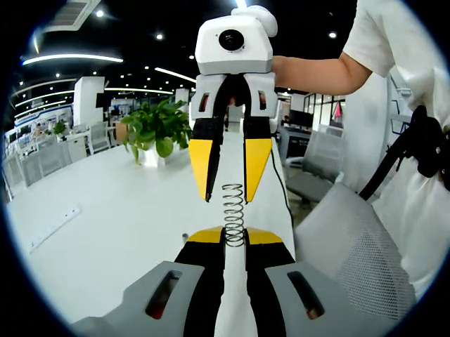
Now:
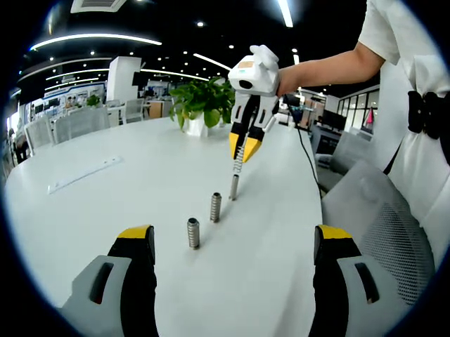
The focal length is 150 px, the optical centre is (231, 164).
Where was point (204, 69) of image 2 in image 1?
[166, 82]
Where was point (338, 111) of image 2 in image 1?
[304, 109]
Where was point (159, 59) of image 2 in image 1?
[122, 76]
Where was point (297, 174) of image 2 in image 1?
[265, 200]
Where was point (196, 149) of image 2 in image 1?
[152, 186]
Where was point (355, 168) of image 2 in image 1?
[332, 193]
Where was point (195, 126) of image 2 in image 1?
[150, 156]
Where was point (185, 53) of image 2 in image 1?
[146, 68]
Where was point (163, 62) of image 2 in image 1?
[126, 79]
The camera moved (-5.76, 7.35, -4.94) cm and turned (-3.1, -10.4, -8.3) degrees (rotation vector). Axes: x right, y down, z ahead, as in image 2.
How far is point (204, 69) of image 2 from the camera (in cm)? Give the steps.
Match in image 1: (166, 82)
Lens distortion: too large to triangulate
Estimated depth ~ 555.6 cm
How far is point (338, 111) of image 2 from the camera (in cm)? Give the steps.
Match in image 1: (304, 109)
Lens distortion: too large to triangulate
Estimated depth ~ 466.5 cm
